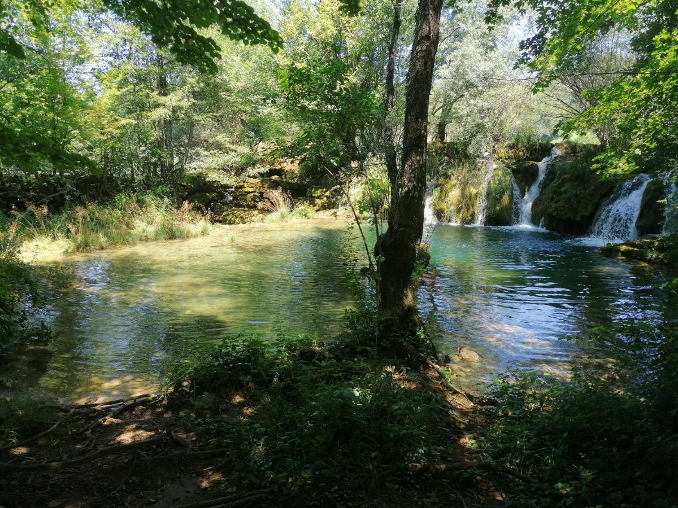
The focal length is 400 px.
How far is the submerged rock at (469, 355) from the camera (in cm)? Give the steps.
Edge pixels: (457, 351), (482, 358)
Physical span ~ 32.1 cm
Span in the image = sqrt((482 - 457)**2 + (358 - 351)**2) = 26 px
Depth = focal length * physical span / span in the image = 400 * 32.1 / 26 = 493.8 cm
